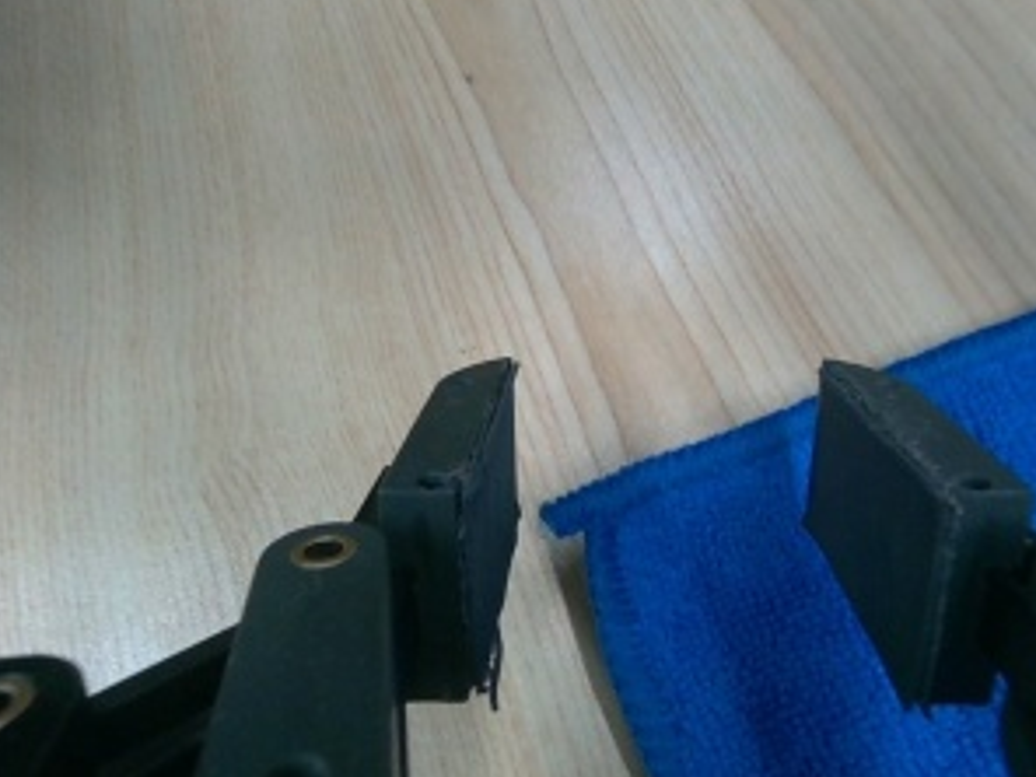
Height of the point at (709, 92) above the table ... 0.0 inches
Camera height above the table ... 4.7 inches
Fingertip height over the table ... 0.6 inches
